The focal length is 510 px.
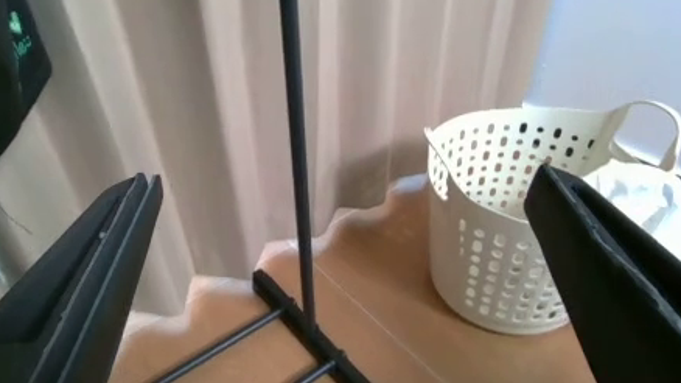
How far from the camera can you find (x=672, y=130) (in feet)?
4.191

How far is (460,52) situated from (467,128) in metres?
0.277

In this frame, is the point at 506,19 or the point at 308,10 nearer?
the point at 308,10

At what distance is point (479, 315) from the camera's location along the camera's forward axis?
1.016 metres

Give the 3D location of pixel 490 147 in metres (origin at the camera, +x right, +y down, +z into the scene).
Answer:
(0.326, -0.097, 1.145)

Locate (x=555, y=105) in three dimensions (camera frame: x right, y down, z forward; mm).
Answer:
(607, -245, 1493)

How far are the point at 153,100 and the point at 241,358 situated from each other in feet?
1.705

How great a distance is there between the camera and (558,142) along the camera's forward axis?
1.115 meters

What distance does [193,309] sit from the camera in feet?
3.561

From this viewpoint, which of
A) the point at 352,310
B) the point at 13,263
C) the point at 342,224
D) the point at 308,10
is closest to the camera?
the point at 13,263

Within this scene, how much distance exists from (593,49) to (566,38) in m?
0.076

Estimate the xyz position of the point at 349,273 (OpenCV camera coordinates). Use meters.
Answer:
(0.017, 0.187, 1.169)

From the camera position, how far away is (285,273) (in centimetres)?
116.7

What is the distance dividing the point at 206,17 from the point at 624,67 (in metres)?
1.063

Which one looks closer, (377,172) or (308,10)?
(308,10)

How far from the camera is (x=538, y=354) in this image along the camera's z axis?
3.285 ft

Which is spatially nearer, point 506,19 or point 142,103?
point 142,103

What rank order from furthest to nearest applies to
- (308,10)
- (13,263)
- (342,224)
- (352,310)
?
(342,224) → (352,310) → (308,10) → (13,263)

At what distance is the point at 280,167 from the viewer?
1.088m

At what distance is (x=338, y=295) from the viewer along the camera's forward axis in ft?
3.668

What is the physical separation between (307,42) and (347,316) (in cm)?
55.8

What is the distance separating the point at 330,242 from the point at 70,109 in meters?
0.690

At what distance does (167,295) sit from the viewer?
98.8 cm
